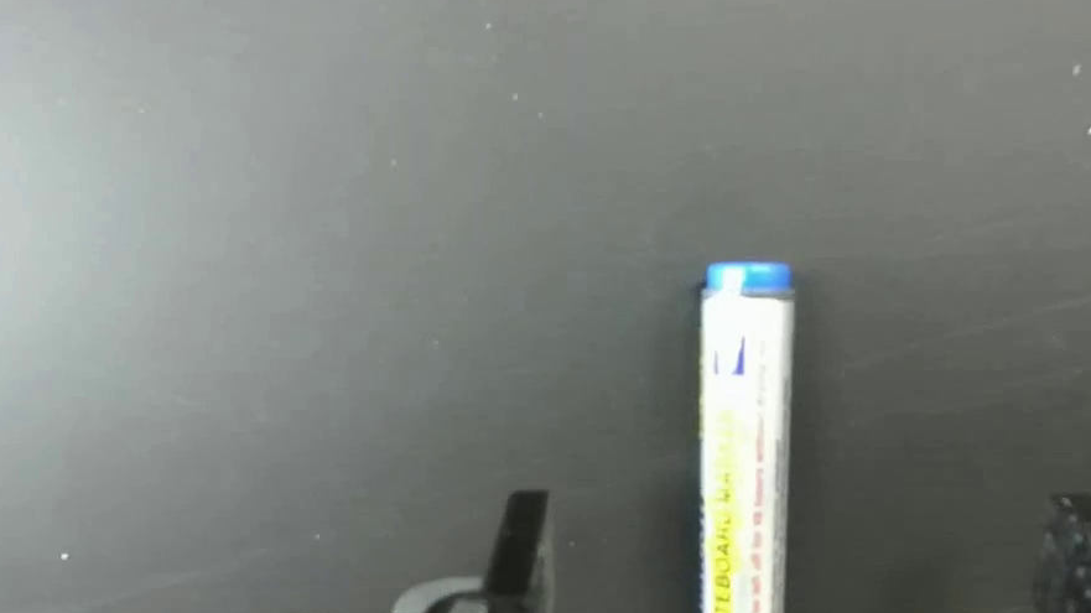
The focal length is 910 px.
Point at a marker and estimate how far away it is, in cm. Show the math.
Position in the image: (744, 374)
Edge pixels: (701, 497), (786, 499)
Size in pixels = sqrt((786 - 701)^2 + (499 - 497)^2) = 85 px
Actual size ≈ 1.7 cm
Depth = focal length * actual size / size in pixels = 910 * 1.7 / 85 = 18.2 cm
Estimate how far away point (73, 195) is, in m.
0.18
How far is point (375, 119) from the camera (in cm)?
18.5
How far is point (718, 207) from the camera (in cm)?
19.3
